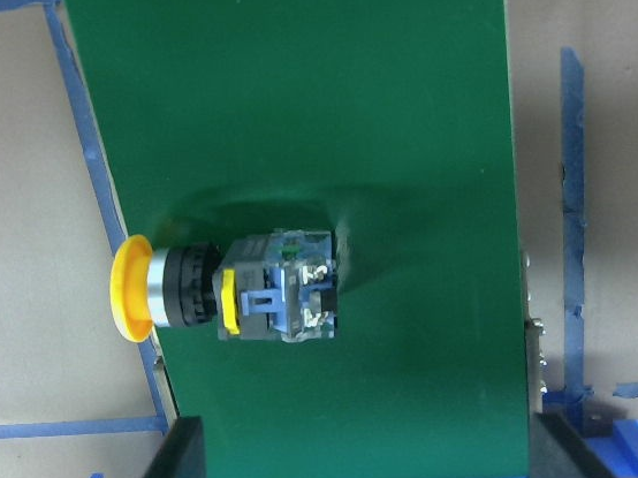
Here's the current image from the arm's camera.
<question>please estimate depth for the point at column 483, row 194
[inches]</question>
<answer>7.6 inches.</answer>
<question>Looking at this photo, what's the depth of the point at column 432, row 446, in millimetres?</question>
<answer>229 millimetres.</answer>
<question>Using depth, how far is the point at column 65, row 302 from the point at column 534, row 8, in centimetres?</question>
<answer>29.0 centimetres.</answer>
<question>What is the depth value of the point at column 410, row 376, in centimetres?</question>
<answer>22.0 centimetres.</answer>
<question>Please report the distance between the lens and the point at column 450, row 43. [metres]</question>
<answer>0.178 metres.</answer>
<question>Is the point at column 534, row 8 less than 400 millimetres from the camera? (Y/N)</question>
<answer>Y.</answer>
